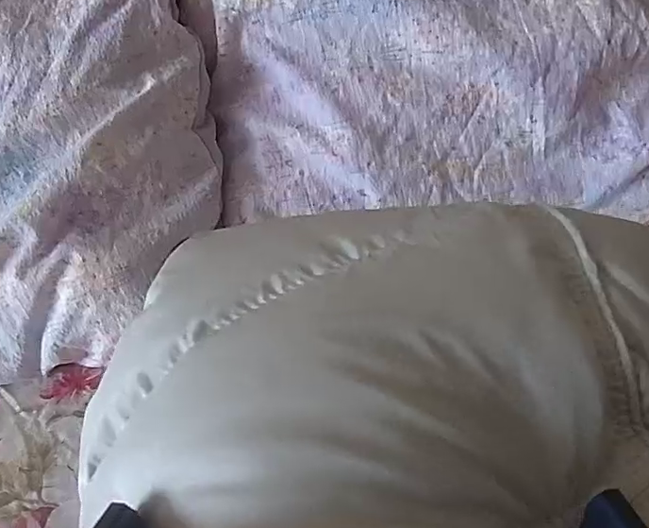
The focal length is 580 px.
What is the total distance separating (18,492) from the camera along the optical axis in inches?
11.03

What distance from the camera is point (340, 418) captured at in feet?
0.341

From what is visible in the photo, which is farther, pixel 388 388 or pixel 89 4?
pixel 89 4

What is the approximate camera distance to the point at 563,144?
38.9 cm

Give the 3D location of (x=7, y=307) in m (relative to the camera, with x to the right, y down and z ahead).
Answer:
(-0.212, 0.022, 0.343)

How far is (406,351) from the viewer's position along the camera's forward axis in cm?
11.4

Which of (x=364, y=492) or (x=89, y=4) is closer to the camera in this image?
(x=364, y=492)

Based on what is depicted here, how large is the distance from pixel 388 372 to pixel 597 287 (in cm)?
5.9

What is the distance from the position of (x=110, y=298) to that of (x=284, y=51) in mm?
201

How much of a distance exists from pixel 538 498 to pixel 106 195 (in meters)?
0.327

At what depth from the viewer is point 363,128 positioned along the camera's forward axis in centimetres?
38.0

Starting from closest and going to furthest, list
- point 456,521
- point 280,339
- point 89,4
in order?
point 456,521
point 280,339
point 89,4

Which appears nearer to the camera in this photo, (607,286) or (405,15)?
(607,286)

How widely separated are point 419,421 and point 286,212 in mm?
300

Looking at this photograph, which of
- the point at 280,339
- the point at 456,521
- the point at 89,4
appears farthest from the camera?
the point at 89,4

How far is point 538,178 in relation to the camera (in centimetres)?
39.4

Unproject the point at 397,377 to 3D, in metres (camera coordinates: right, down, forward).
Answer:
(0.014, 0.022, 0.110)

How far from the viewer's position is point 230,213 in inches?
15.51

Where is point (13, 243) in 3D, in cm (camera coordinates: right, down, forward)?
(-20.1, -2.0, 33.8)

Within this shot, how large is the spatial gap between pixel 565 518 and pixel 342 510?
4.7 centimetres

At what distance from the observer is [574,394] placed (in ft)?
0.370

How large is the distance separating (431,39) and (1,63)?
295mm

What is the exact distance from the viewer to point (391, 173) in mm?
382
